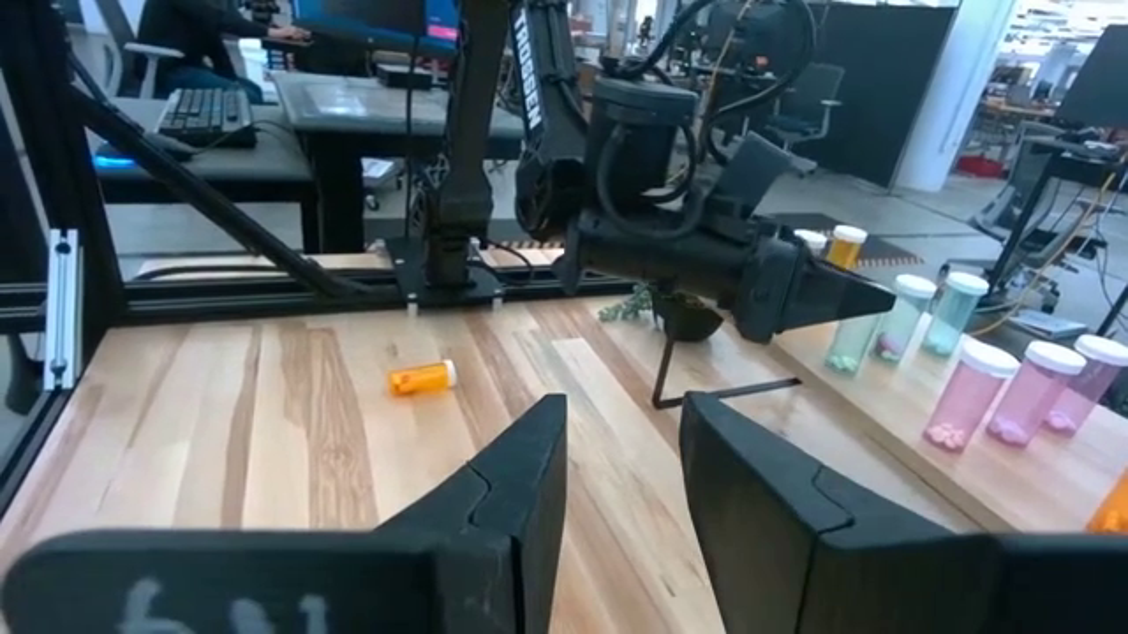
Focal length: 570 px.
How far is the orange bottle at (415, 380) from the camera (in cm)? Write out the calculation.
Real span ≈ 6.4 cm
Endpoints: (390, 386), (456, 372)
Span in pixels = √((456 − 390)² + (386 − 372)²) = 67 px
Depth = focal length × real span / span in pixels = 570 × 6.4 / 67 = 54.4 cm
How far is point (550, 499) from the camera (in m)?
0.079
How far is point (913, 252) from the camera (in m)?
3.909
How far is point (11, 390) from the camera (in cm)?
49.5
